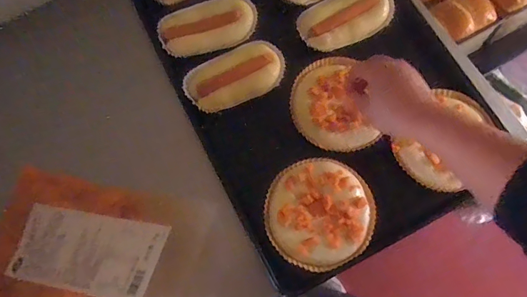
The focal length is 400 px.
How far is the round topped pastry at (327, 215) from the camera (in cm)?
55.1
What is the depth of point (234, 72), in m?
0.604
